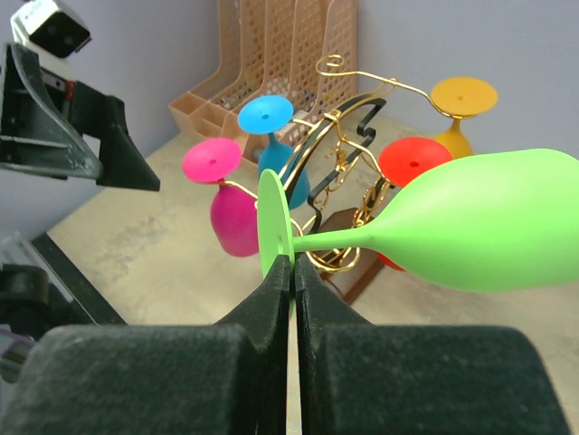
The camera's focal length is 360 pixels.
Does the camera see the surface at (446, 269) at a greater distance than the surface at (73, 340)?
yes
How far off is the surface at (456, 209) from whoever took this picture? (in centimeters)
Roughly 16.8 centimeters.
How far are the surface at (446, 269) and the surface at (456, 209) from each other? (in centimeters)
Approximately 3.0 centimeters.
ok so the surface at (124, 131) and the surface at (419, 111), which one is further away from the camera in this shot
I think the surface at (419, 111).
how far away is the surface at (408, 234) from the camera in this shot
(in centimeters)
The depth is 17.4 centimeters.
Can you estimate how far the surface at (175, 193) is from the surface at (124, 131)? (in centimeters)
Somewhere around 41.9 centimeters.
